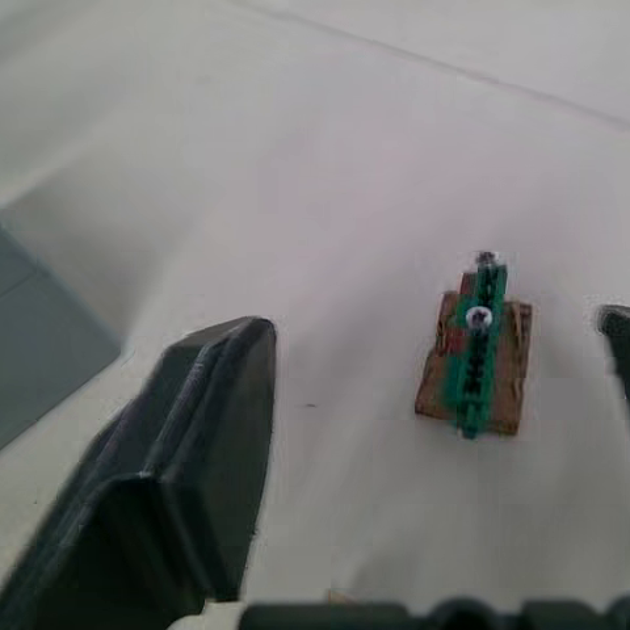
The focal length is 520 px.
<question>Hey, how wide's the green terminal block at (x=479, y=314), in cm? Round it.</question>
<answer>Roughly 1 cm</answer>
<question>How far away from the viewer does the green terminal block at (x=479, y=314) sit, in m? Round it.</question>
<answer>Roughly 0.13 m</answer>
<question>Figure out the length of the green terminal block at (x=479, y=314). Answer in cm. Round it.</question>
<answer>Roughly 5 cm</answer>
